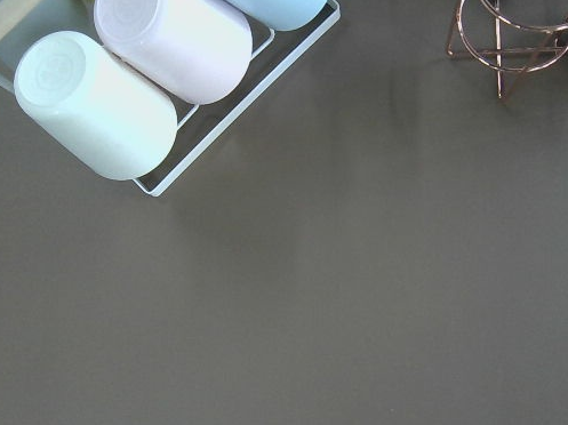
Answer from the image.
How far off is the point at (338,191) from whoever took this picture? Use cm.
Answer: Roughly 42.5 cm.
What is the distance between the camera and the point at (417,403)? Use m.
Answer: Roughly 0.387 m.
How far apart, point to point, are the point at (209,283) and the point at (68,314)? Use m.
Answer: Roughly 0.122 m.
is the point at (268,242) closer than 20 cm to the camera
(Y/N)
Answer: N.
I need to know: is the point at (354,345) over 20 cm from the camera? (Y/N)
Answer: Y.
